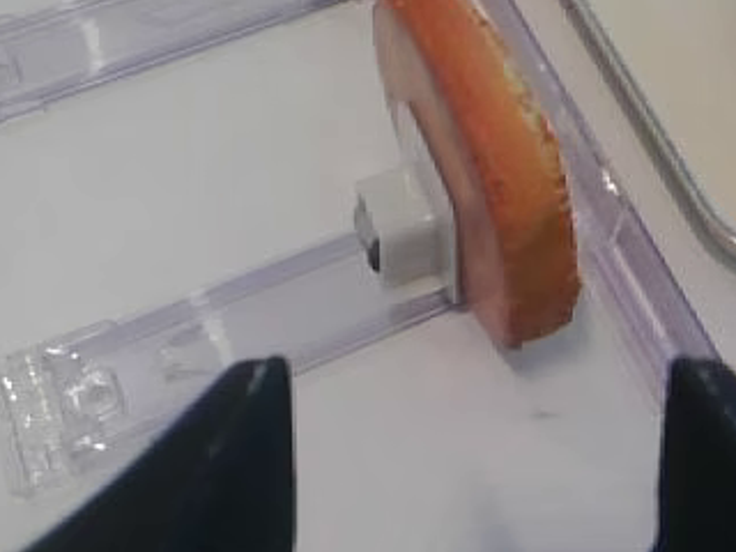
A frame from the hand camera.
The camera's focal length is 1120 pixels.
how far is it the spot at x=727, y=279 to the spot at x=603, y=178
[A] 5 centimetres [B] 2 centimetres
A

Work out how far the spot at x=603, y=178 is from the camera's viewpoint.
[A] 34 centimetres [B] 16 centimetres
A

How far into the scene is the spot at x=532, y=486, counting from the camera?
[A] 31 centimetres [B] 16 centimetres [C] 8 centimetres [D] 60 centimetres
A

